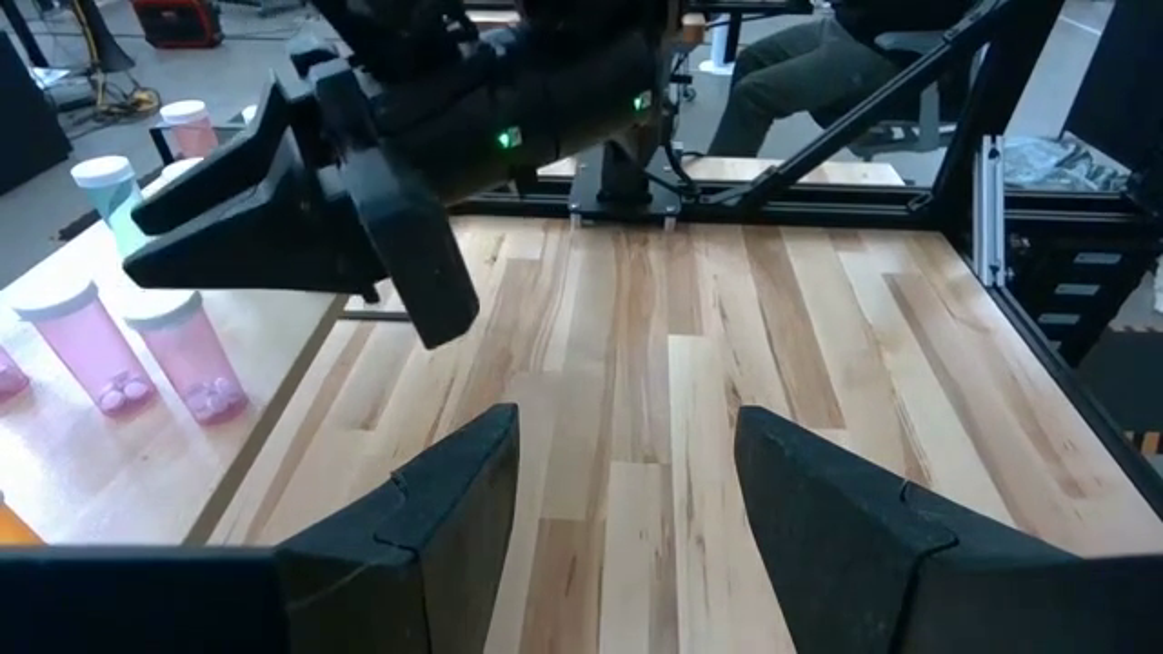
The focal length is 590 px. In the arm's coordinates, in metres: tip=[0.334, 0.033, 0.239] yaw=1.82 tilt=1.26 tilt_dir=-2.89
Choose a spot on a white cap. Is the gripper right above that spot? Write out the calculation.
White cap: at (102, 171)
Where the gripper would land: below the picture
Offset right in the picture ≈ -0.279 m
Offset up in the picture ≈ 0.237 m
Picture right, in the arm's axes = (cos(yaw), sin(yaw)) = (cos(1.82), sin(1.82)) = (-0.247, 0.969)
Picture up, in the arm's axes = (-sin(yaw), cos(yaw)) = (-0.969, -0.247)
Move = offset right * picture right + offset up * picture up = -0.279 * (-0.247, 0.969) + 0.237 * (-0.969, -0.247) = (-0.161, -0.329) m
New position = tip + move = (0.334, 0.033) + (-0.161, -0.329) = (0.173, -0.296) m
Distance to move = sqrt((-0.161)^2 + (-0.329)^2) = 0.366 m
Lined up (within 0.02 m)? 0.366 >= 0.02, so no
